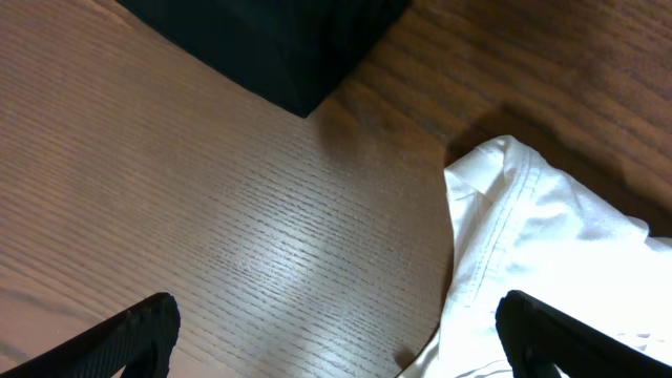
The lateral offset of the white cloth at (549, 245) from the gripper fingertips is 10 cm to the right.
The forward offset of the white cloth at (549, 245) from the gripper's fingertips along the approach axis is 7 cm.
